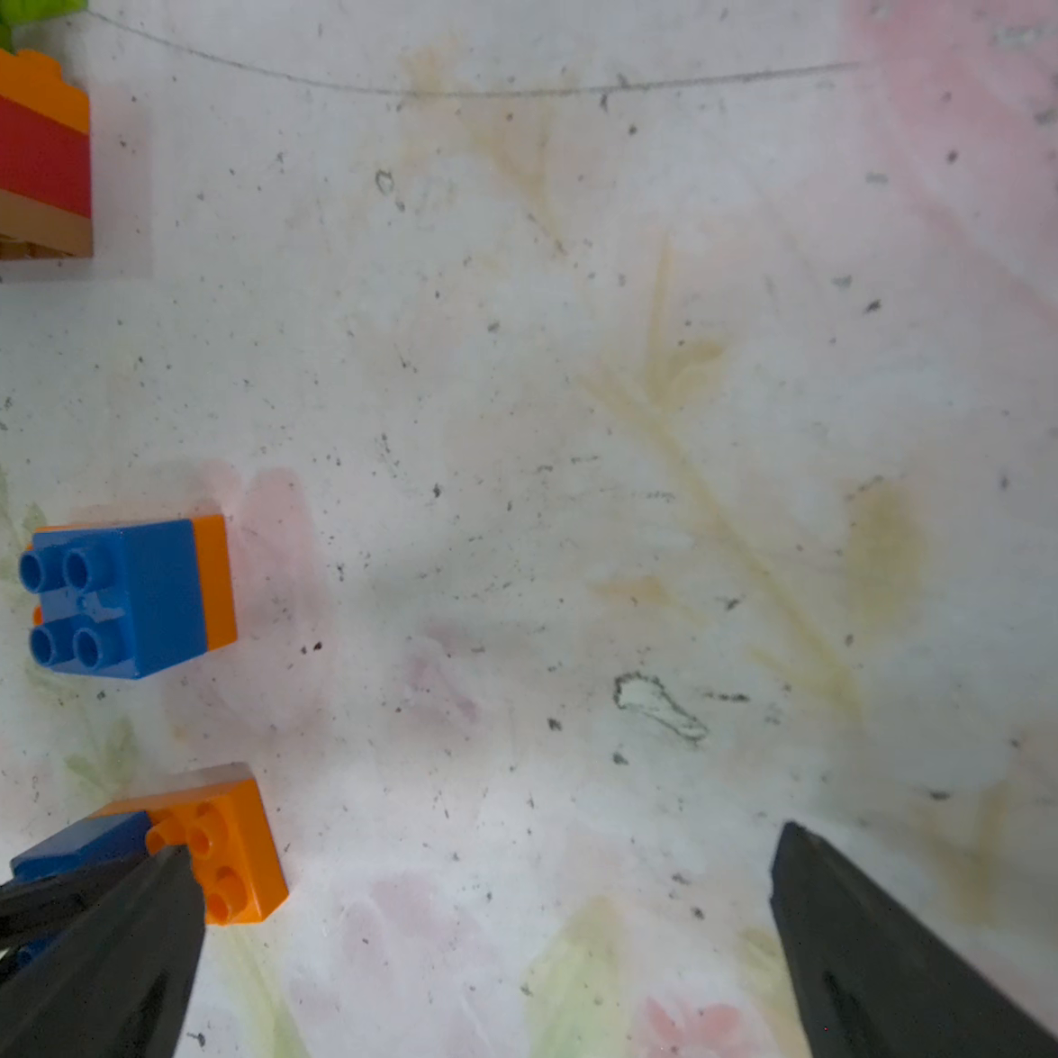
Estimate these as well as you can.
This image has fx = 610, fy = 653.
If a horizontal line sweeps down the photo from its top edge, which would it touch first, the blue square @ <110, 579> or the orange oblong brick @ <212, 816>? The blue square
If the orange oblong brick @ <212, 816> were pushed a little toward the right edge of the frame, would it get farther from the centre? No
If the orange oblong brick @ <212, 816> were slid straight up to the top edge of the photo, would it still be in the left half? Yes
